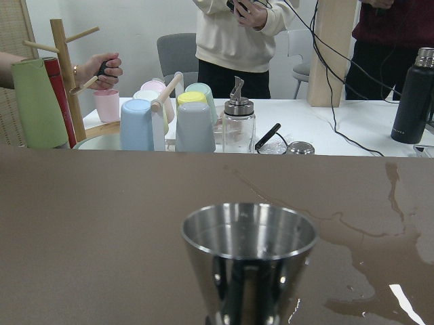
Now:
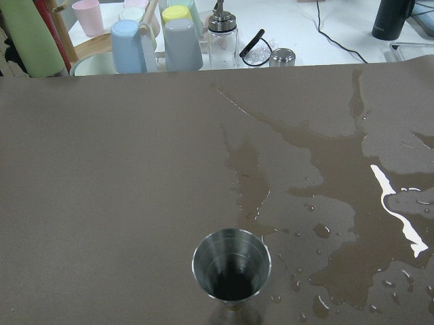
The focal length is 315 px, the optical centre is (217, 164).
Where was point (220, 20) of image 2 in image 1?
[236, 104]
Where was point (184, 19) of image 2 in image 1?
[199, 102]
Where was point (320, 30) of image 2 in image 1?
[336, 130]
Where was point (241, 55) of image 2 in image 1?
[256, 146]
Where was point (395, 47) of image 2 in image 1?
[421, 149]
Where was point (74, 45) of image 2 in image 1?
[86, 127]
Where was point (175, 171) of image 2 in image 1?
[168, 264]
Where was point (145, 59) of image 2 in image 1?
[154, 139]
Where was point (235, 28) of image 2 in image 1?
[252, 113]
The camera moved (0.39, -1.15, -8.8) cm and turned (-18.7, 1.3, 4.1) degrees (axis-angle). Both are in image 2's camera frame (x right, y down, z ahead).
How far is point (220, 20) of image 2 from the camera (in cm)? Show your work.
In image 1: (236, 104)
Lens distortion: small
Corrected for the turn = (236, 104) rotated by (18.7, -1.3, -4.1) degrees = (222, -15)
Parallax in y = -15 - 20 = -35 px
Pixels from centre = -15 - 164 = -179 px
Depth = (focal length * move down - pixels from centre * move ahead) / parallax = (315 * (-1.15) - (-179) * (-8.8)) / (-35) = (-362.25 - 1575.2) / (-35) = -1937.45 / (-35) = 55.4 cm
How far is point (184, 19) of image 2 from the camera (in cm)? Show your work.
In image 1: (199, 102)
Lens distortion: small
Corrected for the turn = (199, 102) rotated by (18.7, -1.3, -4.1) degrees = (180, -15)
Parallax in y = -15 - 19 = -34 px
Pixels from centre = -15 - 164 = -179 px
Depth = (focal length * move down - pixels from centre * move ahead) / parallax = (315 * (-1.15) - (-179) * (-8.8)) / (-34) = (-362.25 - 1575.2) / (-34) = -1937.45 / (-34) = 57.0 cm
